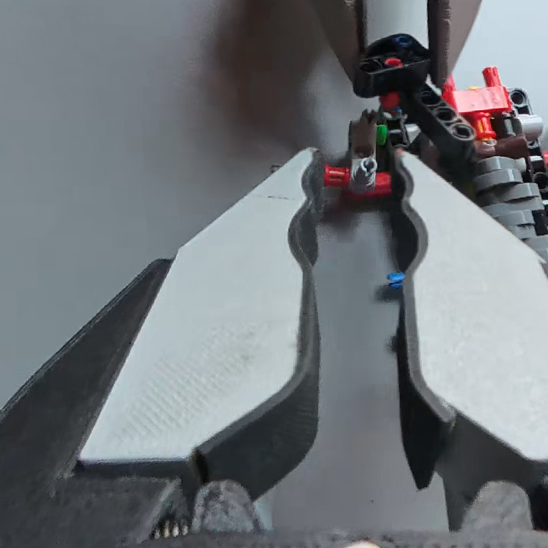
farther from viewpoint the point at (x=344, y=188) vs the point at (x=424, y=51)	point at (x=344, y=188)
less depth (the point at (x=382, y=341) vs the point at (x=60, y=475))	point at (x=60, y=475)
the point at (x=7, y=324) depth (inches)	6.6
estimated depth of the point at (x=483, y=303) (inches)	3.3
the point at (x=129, y=128) camera distance (inches)	7.0
distance the point at (x=7, y=324) to the point at (x=382, y=341) (inches)	4.2
